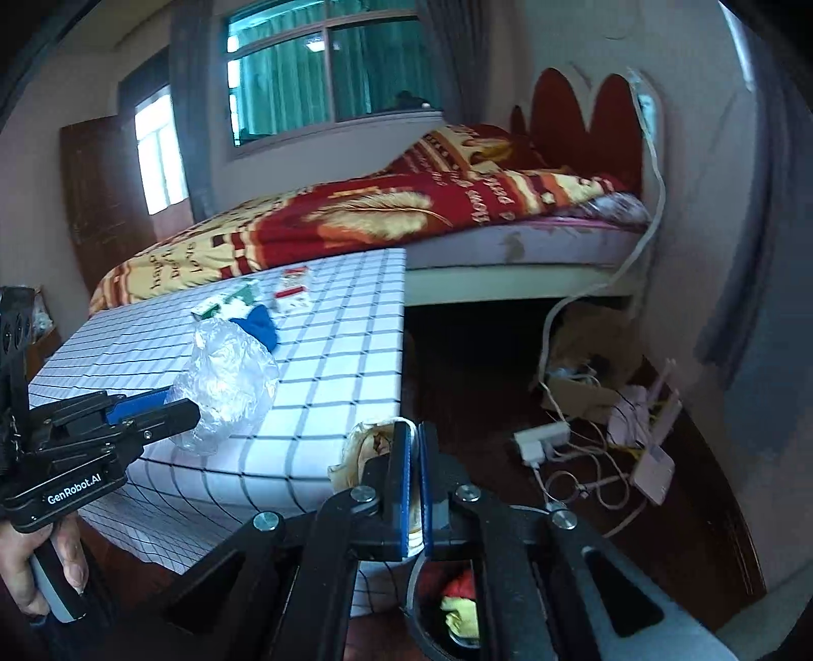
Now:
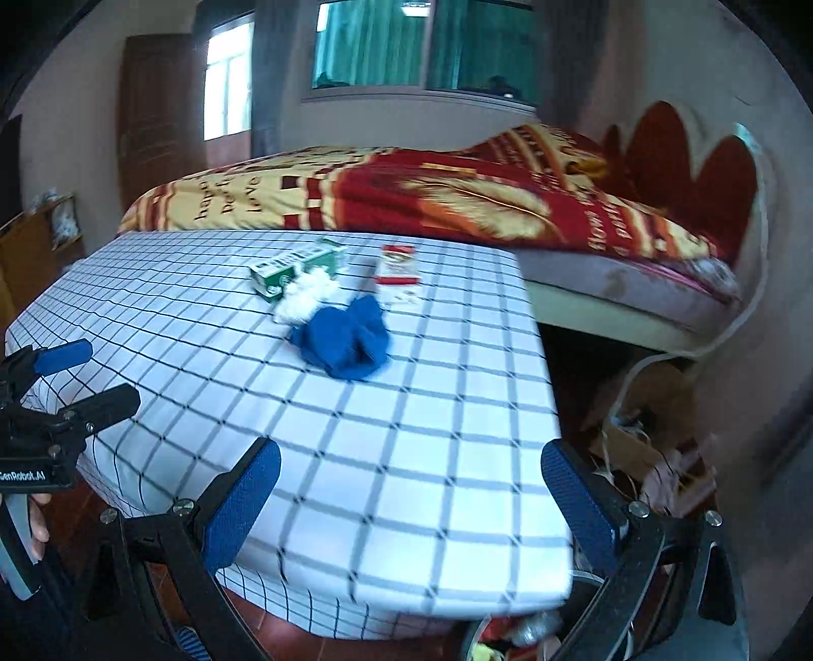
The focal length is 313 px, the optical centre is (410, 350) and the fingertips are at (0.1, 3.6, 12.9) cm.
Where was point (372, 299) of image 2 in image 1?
[262, 307]
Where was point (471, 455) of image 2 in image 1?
[317, 417]
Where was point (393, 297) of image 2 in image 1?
[289, 305]
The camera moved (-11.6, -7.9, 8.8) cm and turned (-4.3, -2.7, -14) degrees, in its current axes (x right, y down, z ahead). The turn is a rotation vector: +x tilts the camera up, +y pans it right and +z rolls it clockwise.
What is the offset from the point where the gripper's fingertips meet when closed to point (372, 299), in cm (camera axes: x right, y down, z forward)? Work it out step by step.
Same point in image 1: (262, 307)
Lens distortion: too large to triangulate
Depth by eye ~ 27.7 cm
Right of the camera = (x - centre x) * depth / focal length = (372 - 410) * 27.7 / 313 = -3.4 cm
Down from the camera = (y - centre y) * depth / focal length = (299 - 350) * 27.7 / 313 = -4.5 cm
From the fingertips = (right, down, depth) - fingertips = (-3.4, -4.5, 27.7) - (0.1, 3.6, 12.9) = (-3.5, -8.1, 14.8) cm
If I closed now, would that point be between the fingertips? no
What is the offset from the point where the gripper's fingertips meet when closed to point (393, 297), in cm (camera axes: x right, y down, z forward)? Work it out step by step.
Same point in image 1: (289, 305)
Lens distortion: too large to triangulate
Depth by eye ~ 35.9 cm
Right of the camera = (x - centre x) * depth / focal length = (393 - 410) * 35.9 / 313 = -1.9 cm
Down from the camera = (y - centre y) * depth / focal length = (297 - 350) * 35.9 / 313 = -6.1 cm
From the fingertips = (right, down, depth) - fingertips = (-1.9, -6.1, 35.9) - (0.1, 3.6, 12.9) = (-2.0, -9.7, 23.0) cm
If I closed now, would that point be between the fingertips? no
